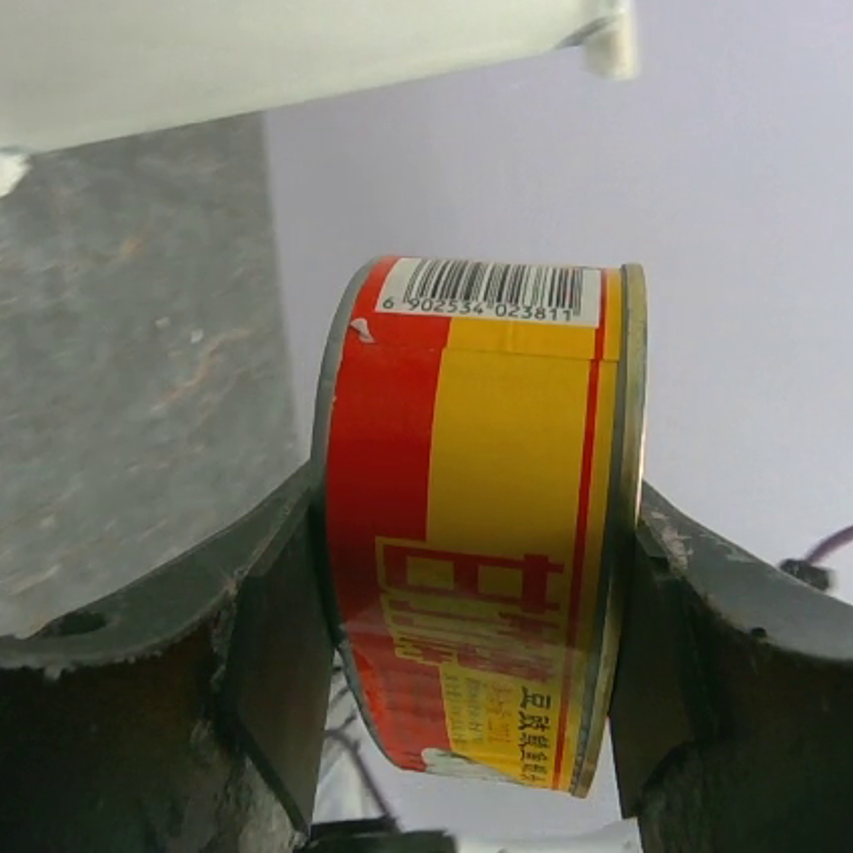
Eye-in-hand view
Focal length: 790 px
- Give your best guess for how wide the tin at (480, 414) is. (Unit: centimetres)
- 4.2 centimetres
